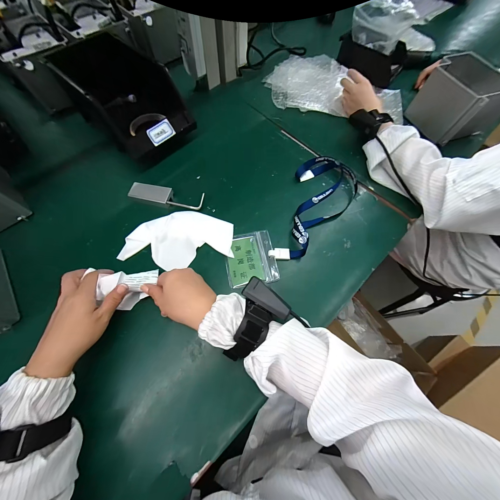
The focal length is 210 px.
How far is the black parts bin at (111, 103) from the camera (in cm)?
44.9
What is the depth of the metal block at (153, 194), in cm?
41.9
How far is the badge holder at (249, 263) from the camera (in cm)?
37.4
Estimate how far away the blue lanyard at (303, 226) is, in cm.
40.9
